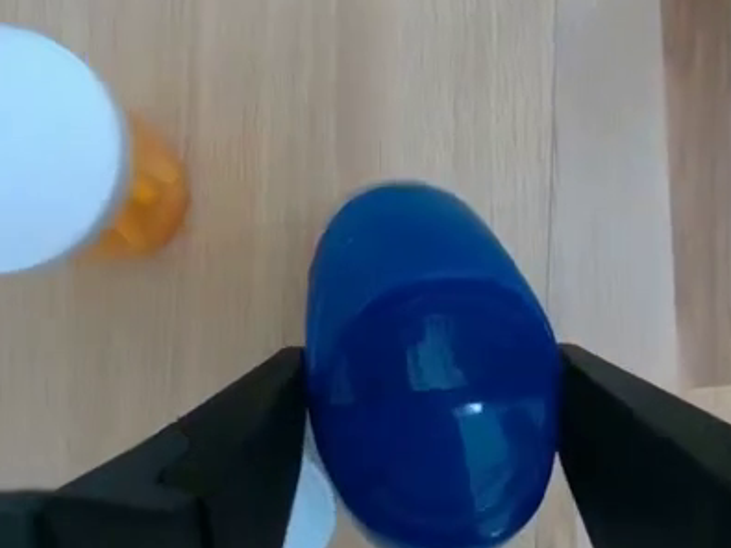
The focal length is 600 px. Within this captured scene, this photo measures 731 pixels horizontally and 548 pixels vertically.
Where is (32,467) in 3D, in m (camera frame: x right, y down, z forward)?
(-0.096, 0.056, 0.174)

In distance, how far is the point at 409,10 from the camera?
177mm

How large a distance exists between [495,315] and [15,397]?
149 mm

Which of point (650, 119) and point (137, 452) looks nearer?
point (137, 452)

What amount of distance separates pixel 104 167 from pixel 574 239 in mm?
173

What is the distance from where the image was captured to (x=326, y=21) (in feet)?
0.577

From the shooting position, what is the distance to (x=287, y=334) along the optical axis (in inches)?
6.95

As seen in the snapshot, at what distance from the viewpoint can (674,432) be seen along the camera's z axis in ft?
0.234

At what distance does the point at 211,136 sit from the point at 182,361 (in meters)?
0.066

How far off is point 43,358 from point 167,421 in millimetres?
40

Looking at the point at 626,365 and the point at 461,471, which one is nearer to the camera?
the point at 461,471

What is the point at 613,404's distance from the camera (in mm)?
82

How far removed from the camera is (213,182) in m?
0.175

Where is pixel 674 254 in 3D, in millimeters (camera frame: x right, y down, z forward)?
(119, -7, 228)

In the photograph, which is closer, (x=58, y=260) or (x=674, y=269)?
(x=58, y=260)

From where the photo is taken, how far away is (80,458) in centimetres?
17.5

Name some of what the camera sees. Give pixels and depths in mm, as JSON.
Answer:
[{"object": "blue-capped bottle", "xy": [432, 387], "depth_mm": 87}]

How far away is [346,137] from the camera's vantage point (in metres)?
0.176
